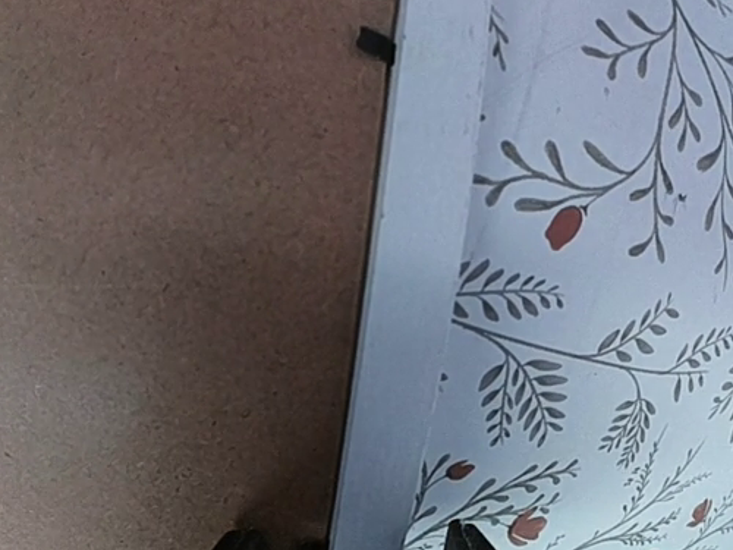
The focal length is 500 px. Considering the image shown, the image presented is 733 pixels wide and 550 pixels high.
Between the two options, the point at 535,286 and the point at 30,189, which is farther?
the point at 535,286

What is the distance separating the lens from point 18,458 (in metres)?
0.078

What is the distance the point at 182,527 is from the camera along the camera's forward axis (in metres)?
0.088

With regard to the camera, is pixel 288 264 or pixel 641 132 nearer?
pixel 288 264

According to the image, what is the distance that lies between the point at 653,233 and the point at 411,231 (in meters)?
0.069

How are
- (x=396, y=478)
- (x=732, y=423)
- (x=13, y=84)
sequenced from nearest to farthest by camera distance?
(x=13, y=84) → (x=396, y=478) → (x=732, y=423)

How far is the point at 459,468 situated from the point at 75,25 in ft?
0.396

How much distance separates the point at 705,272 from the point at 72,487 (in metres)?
0.162

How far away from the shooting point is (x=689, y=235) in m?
0.113

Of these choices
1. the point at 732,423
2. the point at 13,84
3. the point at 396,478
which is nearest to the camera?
the point at 13,84

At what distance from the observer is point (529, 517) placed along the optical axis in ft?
0.389

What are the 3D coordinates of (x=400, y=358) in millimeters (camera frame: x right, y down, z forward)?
(6, 15, 87)

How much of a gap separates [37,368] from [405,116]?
0.079 m

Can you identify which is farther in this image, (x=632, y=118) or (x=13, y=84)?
(x=632, y=118)

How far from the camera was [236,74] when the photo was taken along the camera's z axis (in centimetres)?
7.6

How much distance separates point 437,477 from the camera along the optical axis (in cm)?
10.9

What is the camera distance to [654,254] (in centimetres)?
11.1

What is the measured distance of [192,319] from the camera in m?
0.082

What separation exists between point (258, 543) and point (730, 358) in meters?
0.142

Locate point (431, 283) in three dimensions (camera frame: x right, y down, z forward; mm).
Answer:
(11, 1, 85)

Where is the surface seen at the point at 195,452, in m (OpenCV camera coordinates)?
(-0.032, 0.033, 0.086)

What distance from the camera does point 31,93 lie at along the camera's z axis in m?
0.068
